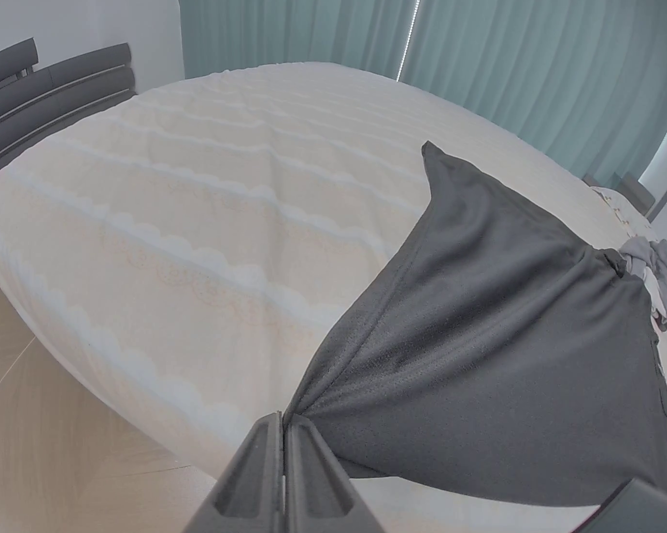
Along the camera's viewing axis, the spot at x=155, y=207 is 16.1 cm out.
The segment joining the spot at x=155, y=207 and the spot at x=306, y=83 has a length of 58.1 cm.
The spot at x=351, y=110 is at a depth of 44.1 cm.
